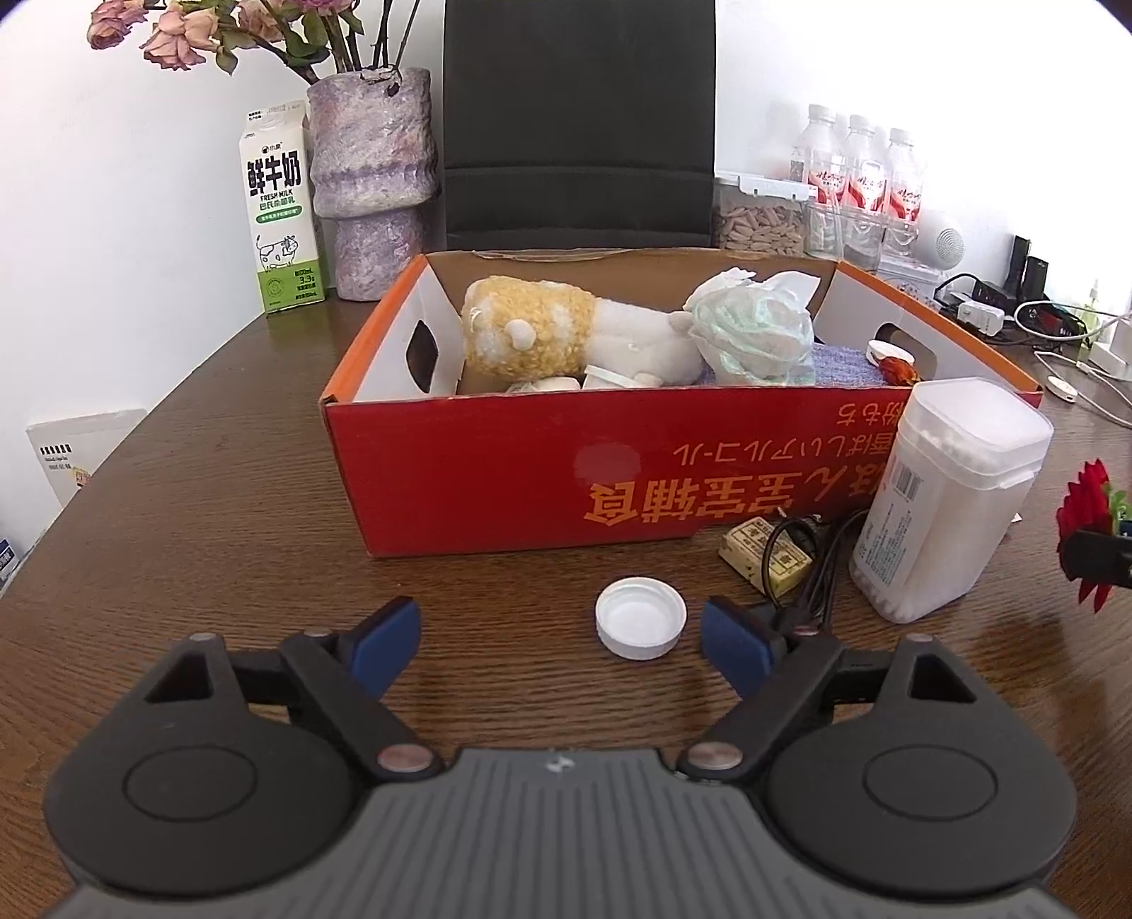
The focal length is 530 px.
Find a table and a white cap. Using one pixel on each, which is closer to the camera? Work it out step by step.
Table: at (213, 510), depth ≈ 22.9 cm
White cap: at (641, 616), depth ≈ 17.0 cm
Compare the depths: 17.0 < 22.9
Closer: white cap
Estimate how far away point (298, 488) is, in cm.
24.5
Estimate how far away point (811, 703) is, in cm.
7.3
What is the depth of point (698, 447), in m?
0.180
